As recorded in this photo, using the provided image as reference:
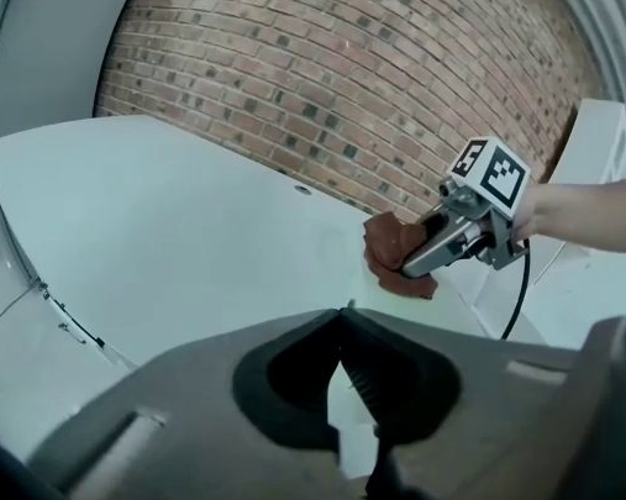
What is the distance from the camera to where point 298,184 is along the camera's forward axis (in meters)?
0.593

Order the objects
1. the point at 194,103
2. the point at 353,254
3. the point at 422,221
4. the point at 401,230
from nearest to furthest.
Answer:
the point at 401,230 < the point at 422,221 < the point at 353,254 < the point at 194,103

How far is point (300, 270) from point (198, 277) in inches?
5.52

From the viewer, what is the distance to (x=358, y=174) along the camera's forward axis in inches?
24.16

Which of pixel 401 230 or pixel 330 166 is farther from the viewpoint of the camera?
pixel 330 166

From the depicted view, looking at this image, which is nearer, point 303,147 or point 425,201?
point 303,147

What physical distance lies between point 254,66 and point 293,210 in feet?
1.680

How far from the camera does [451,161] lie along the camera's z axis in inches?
21.40

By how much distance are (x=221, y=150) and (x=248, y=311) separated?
1.893ft

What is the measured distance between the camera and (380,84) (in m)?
0.428

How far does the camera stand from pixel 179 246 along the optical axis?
22.0 centimetres

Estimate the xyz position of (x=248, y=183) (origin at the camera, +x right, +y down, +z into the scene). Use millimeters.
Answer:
(-165, -164, 445)

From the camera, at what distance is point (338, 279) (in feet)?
1.012

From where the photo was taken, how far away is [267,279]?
0.813 feet

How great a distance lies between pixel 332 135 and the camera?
0.543 m

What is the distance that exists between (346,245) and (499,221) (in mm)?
296

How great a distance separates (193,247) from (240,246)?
0.065 meters

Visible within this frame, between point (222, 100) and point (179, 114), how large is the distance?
193 mm

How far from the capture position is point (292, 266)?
0.288 m

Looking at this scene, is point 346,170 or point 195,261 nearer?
point 195,261

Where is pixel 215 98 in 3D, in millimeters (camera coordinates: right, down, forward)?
(-357, -501, 486)

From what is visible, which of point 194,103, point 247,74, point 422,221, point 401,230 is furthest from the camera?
point 194,103

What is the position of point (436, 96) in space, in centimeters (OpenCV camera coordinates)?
(41.4, -51.6, 41.8)
